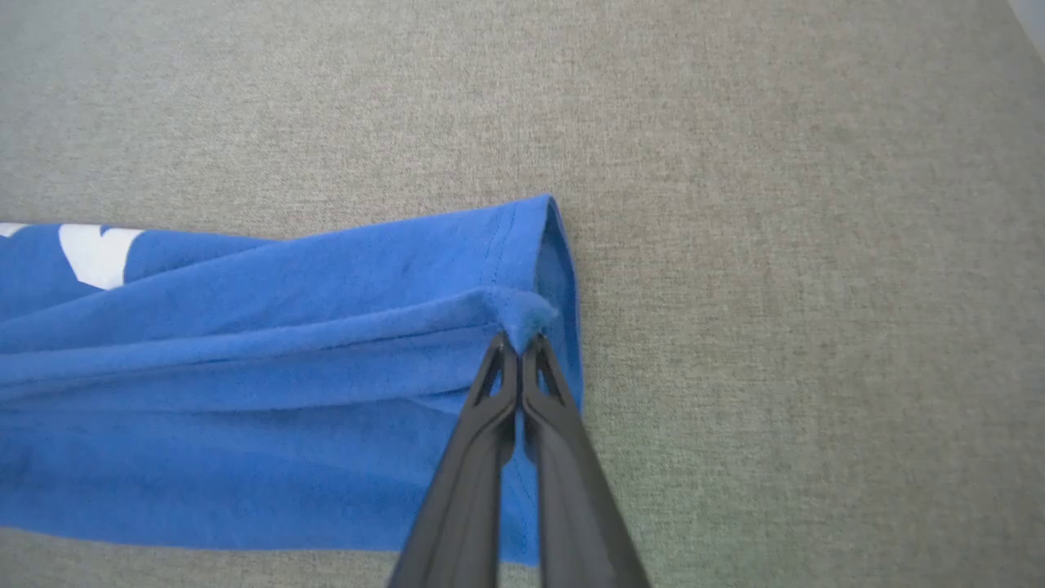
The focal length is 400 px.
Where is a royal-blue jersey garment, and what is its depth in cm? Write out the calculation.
Pixel: (237, 372)
Opposite edges: (280, 242), (296, 548)
Apparent size = √((296 − 280)² + (548 − 242)²) = 306 px
Physical size ≈ 10.7 cm
Depth = focal length × physical size ÷ apparent size = 400 × 10.7 ÷ 306 = 14.0 cm
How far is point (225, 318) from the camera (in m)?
0.147
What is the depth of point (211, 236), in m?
0.160
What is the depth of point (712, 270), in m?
0.147
